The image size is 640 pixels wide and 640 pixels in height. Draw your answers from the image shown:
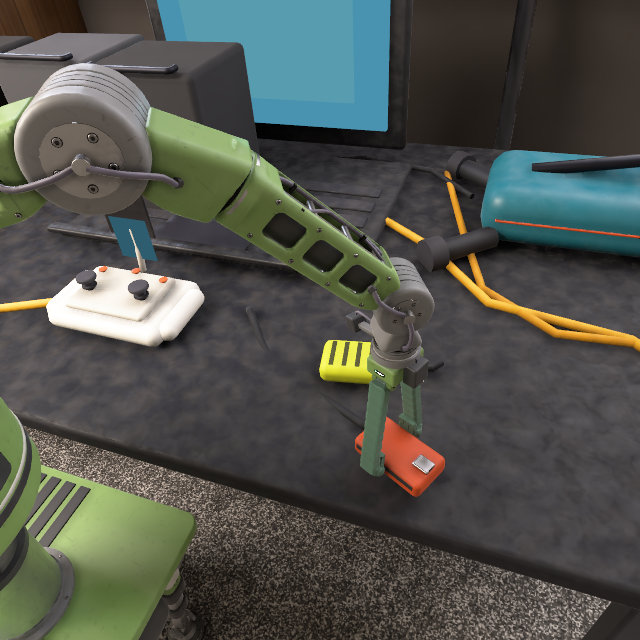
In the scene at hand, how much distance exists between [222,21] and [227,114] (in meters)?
0.398

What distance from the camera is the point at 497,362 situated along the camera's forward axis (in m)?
1.095

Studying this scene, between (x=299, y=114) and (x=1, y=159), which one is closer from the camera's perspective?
(x=1, y=159)

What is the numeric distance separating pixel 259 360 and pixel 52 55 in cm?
108.4

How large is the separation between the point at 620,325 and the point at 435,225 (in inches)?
22.36

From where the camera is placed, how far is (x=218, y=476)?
0.945 meters

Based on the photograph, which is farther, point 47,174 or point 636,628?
point 636,628

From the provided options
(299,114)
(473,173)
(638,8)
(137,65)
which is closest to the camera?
(137,65)

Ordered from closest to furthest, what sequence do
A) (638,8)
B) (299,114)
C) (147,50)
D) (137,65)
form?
(137,65) < (147,50) < (299,114) < (638,8)

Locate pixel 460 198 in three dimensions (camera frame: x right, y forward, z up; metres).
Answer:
(0.440, 1.620, 0.381)

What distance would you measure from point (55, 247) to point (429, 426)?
123.1 centimetres

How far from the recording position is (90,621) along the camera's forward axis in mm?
973

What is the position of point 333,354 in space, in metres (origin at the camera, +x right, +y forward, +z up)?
(0.028, 1.078, -0.072)

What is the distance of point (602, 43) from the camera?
2.145m

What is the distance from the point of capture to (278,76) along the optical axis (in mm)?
1708

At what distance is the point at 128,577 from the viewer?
1.030 meters

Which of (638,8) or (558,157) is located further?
(638,8)

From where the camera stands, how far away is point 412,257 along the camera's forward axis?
139.9 centimetres

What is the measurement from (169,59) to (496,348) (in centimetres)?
114.4

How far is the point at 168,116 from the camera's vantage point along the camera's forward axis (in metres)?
0.486

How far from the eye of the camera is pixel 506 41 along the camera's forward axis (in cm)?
225.4

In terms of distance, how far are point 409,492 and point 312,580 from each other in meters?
0.839

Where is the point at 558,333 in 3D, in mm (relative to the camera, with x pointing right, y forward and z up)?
(520, 1126, -29)
